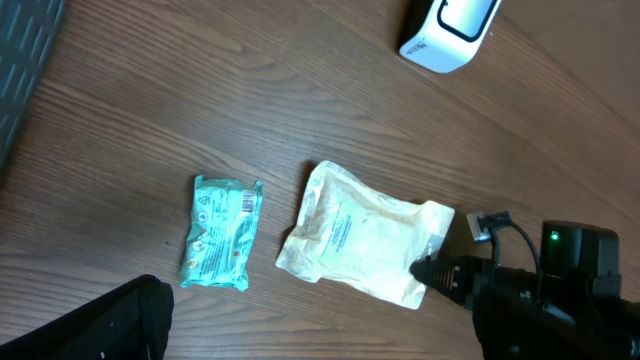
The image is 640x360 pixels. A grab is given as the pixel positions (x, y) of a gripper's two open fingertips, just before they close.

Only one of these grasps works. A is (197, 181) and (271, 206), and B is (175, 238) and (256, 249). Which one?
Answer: B

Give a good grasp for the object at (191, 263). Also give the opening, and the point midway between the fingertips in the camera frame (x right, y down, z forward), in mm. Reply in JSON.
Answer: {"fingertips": [[180, 226], [260, 234]], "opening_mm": 90, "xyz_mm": [-113, 56, 369]}

